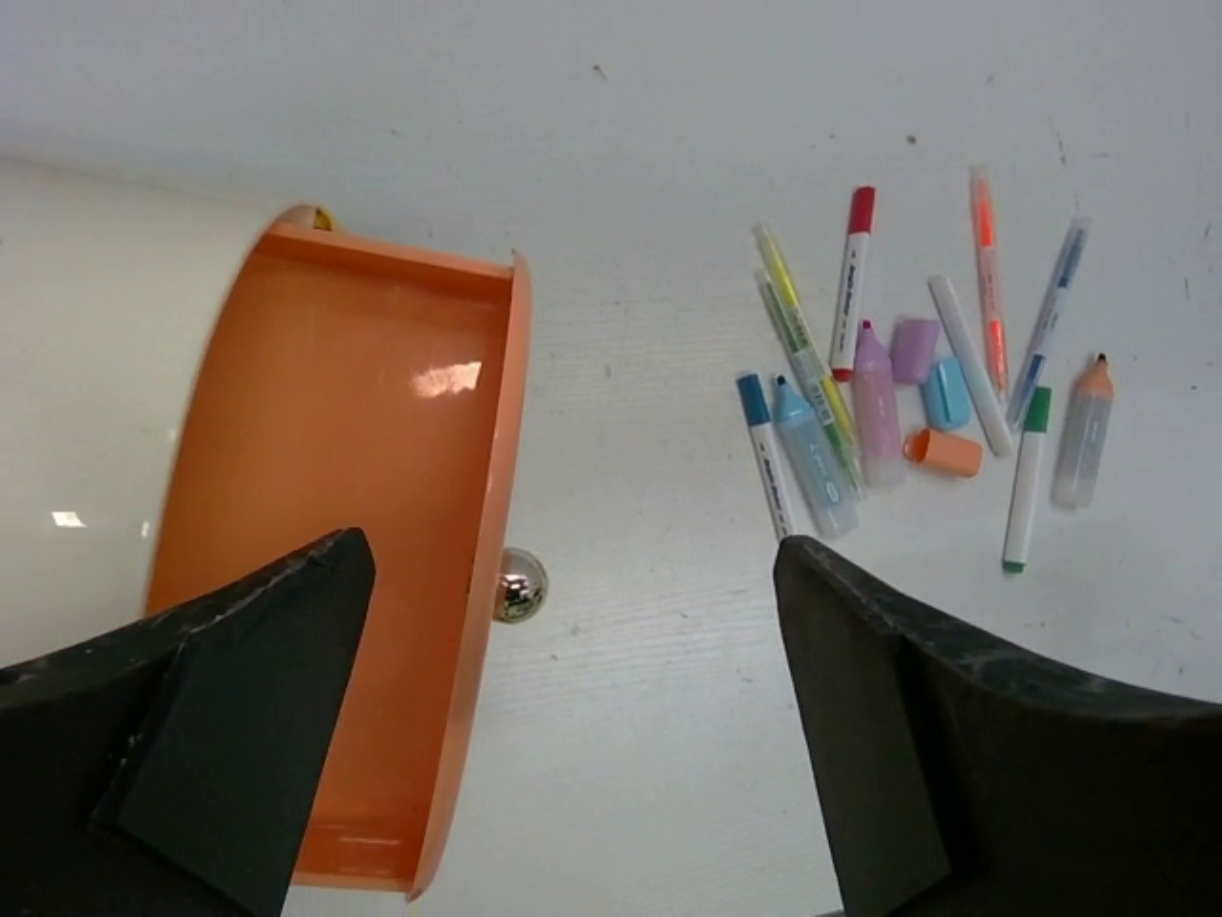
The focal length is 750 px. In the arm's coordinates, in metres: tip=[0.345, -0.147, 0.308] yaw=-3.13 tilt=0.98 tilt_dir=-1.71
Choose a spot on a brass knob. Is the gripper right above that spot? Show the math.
Brass knob: pixel (524, 577)
Going straight down, the gripper lands at: (482, 531)
Gap right in the image ≈ 0.000 m
Gap up in the image ≈ -0.011 m
Image right, in the arm's axes = (cos(yaw), sin(yaw)) = (cos(-3.13), sin(-3.13)) = (-1.000, -0.012)
Image up, in the arm's axes = (-sin(yaw), cos(yaw)) = (0.012, -1.000)
Move = gap right × image right + gap up × image up = 0.000 × (-1.000, -0.012) + (-0.011) × (0.012, -1.000) = (0.000, 0.011) m
New position = tip + move = (0.345, -0.147) + (0.000, 0.011) = (0.345, -0.136) m
Distance to move = √(0.000² + 0.011²) = 0.011 m
Lined up (within 0.02 m)? 0.011 < 0.02, so yes
